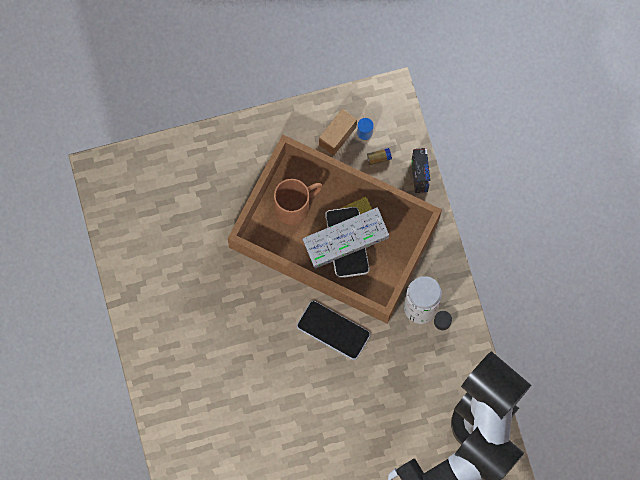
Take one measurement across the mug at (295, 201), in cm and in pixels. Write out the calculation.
Physical span ≈ 9.5 cm
Edge pixels: (292, 224), (299, 181)
Span in pixels = √((299 − 292)² + (224 − 181)²) = 44 px
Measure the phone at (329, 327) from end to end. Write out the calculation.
Physical span ≈ 14.7 cm
Edge pixels: (303, 313), (363, 346)
Span in pixels = √((363 − 303)² + (346 − 313)²) = 68 px
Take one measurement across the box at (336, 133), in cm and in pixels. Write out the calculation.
Physical span ≈ 9.1 cm
Edge pixels: (325, 148), (351, 115)
Span in pixels = √((351 − 325)² + (148 − 115)²) = 42 px
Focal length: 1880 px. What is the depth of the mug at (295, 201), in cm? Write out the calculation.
Depth = focal length × physical span ÷ span in pixels = 1880 × 9.5 ÷ 44 = 405.9 cm
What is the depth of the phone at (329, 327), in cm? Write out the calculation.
Depth = focal length × physical span ÷ span in pixels = 1880 × 14.7 ÷ 68 = 406.4 cm
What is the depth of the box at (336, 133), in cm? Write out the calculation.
Depth = focal length × physical span ÷ span in pixels = 1880 × 9.1 ÷ 42 = 407.3 cm
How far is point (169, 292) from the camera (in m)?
4.035
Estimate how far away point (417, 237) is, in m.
4.069
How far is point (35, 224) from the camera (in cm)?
488.1
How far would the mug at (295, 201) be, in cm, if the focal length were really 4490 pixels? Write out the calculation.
Depth = focal length × physical span ÷ span in pixels = 4490 × 9.5 ÷ 44 = 969.4 cm
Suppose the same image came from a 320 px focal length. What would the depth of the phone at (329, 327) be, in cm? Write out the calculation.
Depth = focal length × physical span ÷ span in pixels = 320 × 14.7 ÷ 68 = 69.2 cm
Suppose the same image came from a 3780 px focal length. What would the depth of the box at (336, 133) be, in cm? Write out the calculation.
Depth = focal length × physical span ÷ span in pixels = 3780 × 9.1 ÷ 42 = 819.0 cm
